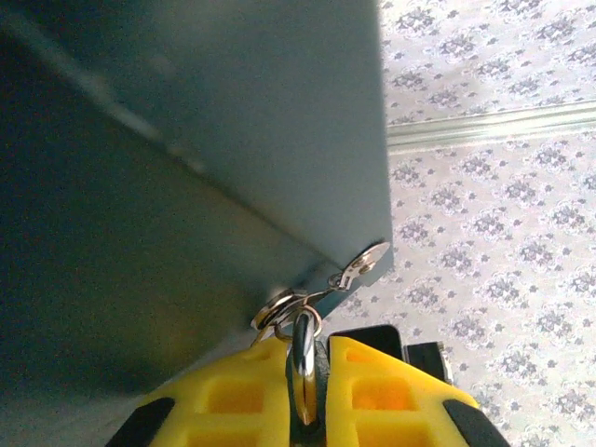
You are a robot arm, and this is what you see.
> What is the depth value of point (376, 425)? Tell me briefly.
Approximately 5.8 cm.
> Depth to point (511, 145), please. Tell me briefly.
It's 69.1 cm away.
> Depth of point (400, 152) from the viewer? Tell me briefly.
Somewhere near 72.6 cm.
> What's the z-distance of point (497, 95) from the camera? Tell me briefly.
64.1 cm from the camera.
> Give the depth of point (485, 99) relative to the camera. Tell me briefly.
64.7 cm from the camera.
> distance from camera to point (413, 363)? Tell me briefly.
Somewhere near 18.8 cm.
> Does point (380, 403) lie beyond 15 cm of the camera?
No.
